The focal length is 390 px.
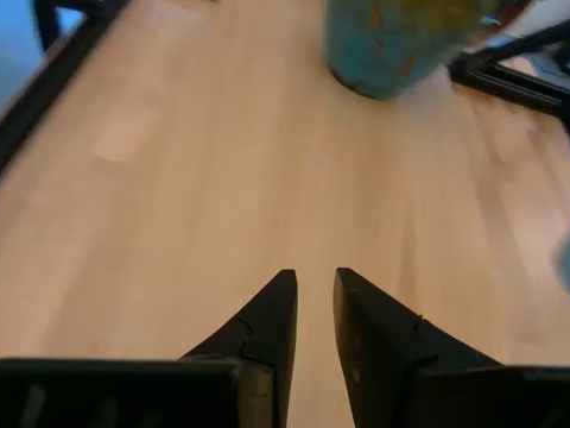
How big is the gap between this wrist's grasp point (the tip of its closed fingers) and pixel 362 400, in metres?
0.037

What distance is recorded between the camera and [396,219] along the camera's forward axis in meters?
0.212

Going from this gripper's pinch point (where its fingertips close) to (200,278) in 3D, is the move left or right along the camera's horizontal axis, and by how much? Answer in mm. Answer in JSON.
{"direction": "left", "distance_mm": 44}

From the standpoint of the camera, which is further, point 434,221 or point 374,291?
point 434,221

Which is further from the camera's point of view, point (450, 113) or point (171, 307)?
point (450, 113)

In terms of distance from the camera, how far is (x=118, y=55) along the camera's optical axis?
0.437 metres

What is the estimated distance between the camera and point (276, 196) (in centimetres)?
19.7

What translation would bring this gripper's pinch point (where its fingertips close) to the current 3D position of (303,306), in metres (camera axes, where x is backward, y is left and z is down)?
(-0.056, 0.001, 0.019)

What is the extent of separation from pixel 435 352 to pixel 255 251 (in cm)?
11.9

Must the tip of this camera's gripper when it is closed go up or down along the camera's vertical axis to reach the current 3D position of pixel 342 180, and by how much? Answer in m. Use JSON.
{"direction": "up", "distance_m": 0.039}

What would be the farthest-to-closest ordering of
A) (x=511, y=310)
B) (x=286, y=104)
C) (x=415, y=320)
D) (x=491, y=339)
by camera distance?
(x=511, y=310)
(x=286, y=104)
(x=491, y=339)
(x=415, y=320)

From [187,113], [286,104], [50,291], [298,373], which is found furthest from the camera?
[50,291]

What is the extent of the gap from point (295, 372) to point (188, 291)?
53 millimetres

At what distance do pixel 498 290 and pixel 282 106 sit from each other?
161 mm

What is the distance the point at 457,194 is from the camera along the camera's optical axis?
239 mm

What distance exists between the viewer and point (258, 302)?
80 mm

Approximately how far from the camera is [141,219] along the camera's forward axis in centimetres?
16.8

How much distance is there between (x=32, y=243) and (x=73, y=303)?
0.189 meters

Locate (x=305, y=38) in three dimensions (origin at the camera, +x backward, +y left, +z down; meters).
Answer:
(-0.295, -0.016, -0.134)

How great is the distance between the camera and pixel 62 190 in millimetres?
321

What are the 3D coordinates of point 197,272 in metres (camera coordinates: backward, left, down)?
(-0.161, 0.037, 0.025)

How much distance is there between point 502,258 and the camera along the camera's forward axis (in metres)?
0.432

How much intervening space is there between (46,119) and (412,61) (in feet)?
1.069

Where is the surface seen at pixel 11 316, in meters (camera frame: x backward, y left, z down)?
(-0.257, 0.187, 0.070)

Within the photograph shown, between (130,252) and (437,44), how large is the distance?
0.693ft

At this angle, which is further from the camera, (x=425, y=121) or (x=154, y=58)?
(x=154, y=58)

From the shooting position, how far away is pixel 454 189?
241 millimetres
